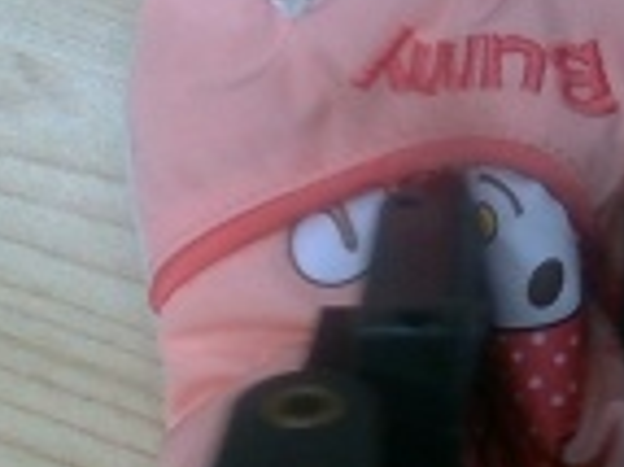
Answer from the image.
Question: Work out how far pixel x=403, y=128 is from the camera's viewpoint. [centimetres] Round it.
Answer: ~10 cm

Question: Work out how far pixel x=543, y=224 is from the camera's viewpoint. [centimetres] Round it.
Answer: ~10 cm

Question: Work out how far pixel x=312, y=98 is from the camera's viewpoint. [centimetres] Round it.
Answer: ~11 cm

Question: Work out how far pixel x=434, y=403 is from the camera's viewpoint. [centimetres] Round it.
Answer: ~7 cm

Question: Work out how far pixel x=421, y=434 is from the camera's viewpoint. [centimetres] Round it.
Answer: ~7 cm

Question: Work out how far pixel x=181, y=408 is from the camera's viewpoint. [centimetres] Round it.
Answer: ~10 cm

